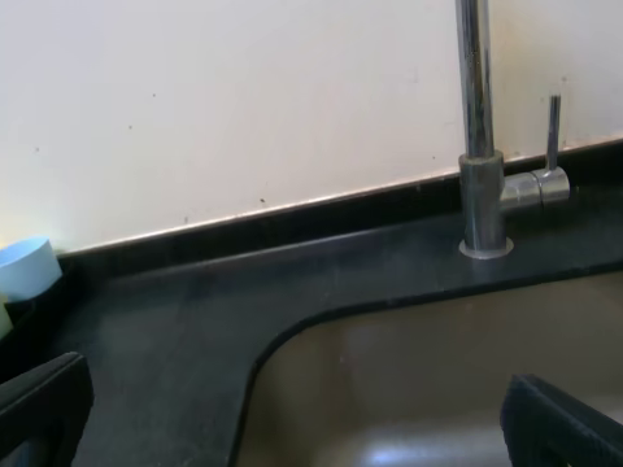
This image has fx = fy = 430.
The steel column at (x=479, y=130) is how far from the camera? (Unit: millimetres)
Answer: 357 millimetres
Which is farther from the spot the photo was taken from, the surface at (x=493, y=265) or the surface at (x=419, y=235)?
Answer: The surface at (x=419, y=235)
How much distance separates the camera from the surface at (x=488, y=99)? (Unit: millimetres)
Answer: 347 millimetres
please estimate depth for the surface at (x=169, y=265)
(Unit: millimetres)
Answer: 519 millimetres
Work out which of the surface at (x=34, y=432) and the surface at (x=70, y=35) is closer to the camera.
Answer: The surface at (x=34, y=432)
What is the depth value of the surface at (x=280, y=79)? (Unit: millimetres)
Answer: 441 millimetres
